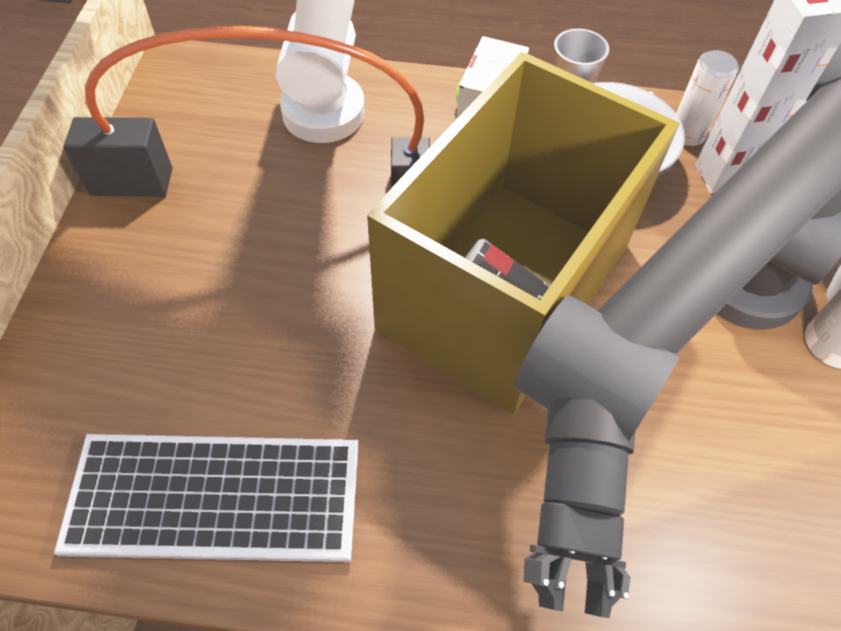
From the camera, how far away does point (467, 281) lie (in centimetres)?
69.9

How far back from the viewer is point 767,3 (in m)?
2.482

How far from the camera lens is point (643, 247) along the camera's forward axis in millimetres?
982

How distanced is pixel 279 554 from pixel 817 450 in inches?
24.00

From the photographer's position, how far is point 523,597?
74.4 cm

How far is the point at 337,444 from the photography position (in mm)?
811

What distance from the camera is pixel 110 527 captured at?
75.9cm

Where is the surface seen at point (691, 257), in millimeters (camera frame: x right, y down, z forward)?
(244, -52, 659)

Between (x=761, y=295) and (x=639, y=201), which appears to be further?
(x=761, y=295)

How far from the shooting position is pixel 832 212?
78.0cm

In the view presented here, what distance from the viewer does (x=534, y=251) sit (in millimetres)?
970

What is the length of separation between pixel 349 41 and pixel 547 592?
2.459 feet

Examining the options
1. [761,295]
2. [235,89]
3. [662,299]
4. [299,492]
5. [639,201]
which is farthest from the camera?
[235,89]

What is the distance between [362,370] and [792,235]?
18.87 inches

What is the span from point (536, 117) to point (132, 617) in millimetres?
715

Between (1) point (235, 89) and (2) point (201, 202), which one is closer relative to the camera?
(2) point (201, 202)

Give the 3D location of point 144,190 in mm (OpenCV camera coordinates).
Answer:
(-376, -170, 998)

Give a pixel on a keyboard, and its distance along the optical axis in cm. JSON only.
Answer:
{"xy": [212, 499], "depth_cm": 77.3}
